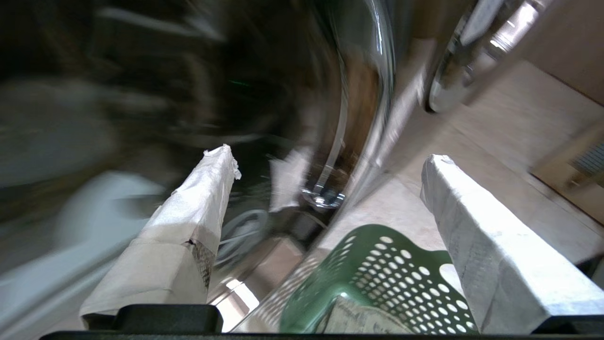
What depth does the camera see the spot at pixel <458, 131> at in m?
Its depth is about 1.080 meters.
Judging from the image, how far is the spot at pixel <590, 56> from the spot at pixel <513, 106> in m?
Roughly 0.312 meters in a straight line.
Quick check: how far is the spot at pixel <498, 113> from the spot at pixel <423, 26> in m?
It comes to 0.977 meters.
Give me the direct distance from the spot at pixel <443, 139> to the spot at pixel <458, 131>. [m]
The distance is about 0.073 meters.
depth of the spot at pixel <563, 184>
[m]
The depth is 0.954 meters.
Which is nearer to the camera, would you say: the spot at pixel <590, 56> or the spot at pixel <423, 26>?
The spot at pixel <423, 26>, it seems.
